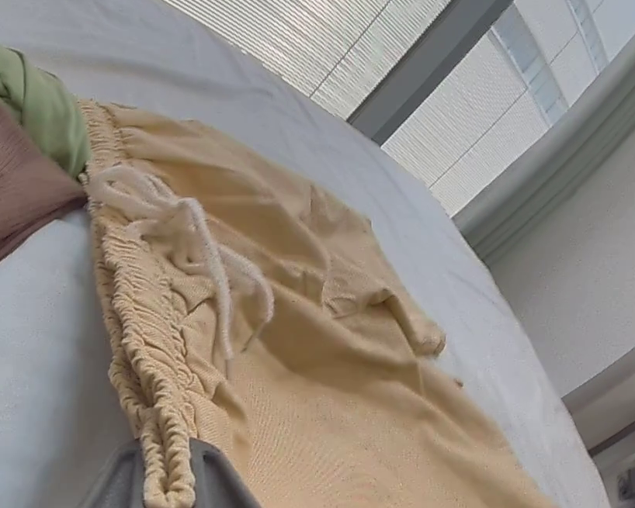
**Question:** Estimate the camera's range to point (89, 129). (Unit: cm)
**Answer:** Around 21.1 centimetres

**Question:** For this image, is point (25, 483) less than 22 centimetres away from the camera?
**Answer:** Yes

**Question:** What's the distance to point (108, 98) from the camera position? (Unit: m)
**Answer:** Around 0.325 metres

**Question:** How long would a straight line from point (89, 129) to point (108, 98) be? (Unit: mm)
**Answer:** Around 144 millimetres

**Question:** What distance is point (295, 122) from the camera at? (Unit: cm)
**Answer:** Around 78.2 centimetres

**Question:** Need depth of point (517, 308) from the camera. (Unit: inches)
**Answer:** Around 80.6 inches

